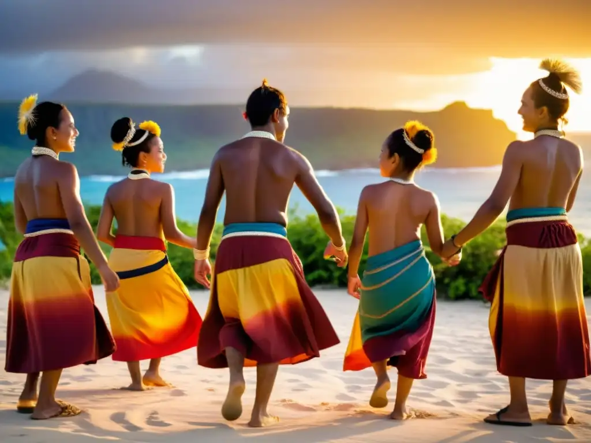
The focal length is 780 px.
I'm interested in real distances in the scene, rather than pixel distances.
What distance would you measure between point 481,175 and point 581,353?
579 inches

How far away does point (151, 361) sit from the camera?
521 cm

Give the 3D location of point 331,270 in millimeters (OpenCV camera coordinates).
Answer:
(465, 637, 10094)

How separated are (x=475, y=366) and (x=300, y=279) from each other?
8.38 feet

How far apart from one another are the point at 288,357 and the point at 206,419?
2.00 ft

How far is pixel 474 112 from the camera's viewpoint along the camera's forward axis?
1886 cm

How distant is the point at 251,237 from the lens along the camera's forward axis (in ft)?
13.3

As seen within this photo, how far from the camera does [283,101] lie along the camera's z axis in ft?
13.8

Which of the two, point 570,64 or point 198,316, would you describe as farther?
point 198,316

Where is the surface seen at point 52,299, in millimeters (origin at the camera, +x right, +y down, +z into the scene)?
(-1309, 422, 4219)

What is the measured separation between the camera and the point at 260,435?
147 inches

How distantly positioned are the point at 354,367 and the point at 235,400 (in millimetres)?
993

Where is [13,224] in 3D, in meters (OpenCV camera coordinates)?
(-4.21, 0.04, 11.68)

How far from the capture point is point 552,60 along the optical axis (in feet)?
13.9

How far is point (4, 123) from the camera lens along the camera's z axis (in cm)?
1759

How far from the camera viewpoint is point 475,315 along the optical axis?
8305 mm

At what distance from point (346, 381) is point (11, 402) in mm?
2264

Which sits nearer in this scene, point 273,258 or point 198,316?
point 273,258

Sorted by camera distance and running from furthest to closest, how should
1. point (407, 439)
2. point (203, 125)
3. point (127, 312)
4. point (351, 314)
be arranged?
point (203, 125) → point (351, 314) → point (127, 312) → point (407, 439)

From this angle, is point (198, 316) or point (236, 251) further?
point (198, 316)

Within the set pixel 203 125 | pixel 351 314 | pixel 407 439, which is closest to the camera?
pixel 407 439

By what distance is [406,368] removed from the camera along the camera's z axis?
416 centimetres

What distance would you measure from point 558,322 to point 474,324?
12.2 ft
